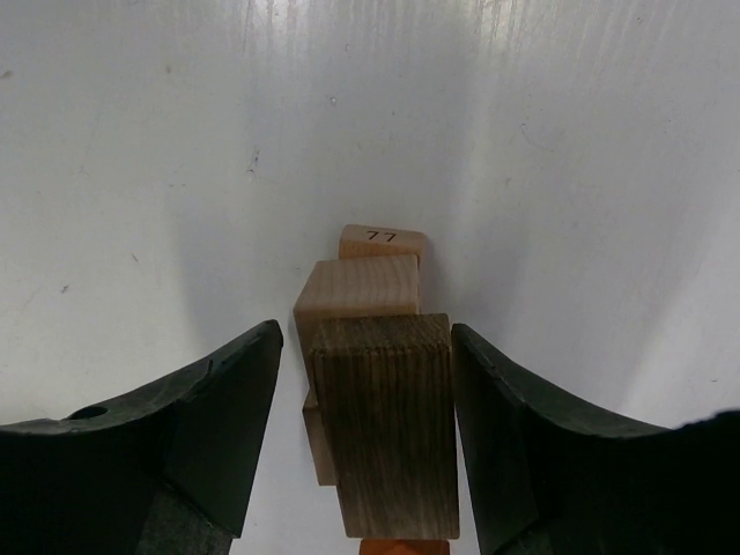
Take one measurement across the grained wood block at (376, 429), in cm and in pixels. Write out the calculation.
Physical span: about 2.8 cm
Endpoints: (326, 432), (453, 425)
Span in pixels = sqrt((453 - 326)^2 + (432 - 425)^2) = 127 px
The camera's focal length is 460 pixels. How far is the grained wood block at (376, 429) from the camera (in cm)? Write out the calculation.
Depth = focal length * physical span / span in pixels = 460 * 2.8 / 127 = 10.1 cm
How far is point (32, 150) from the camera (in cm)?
14.3
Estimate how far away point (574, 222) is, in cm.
13.7
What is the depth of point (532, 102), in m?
0.124
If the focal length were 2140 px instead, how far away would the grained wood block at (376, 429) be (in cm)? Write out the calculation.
Depth = focal length * physical span / span in pixels = 2140 * 2.8 / 127 = 47.2 cm
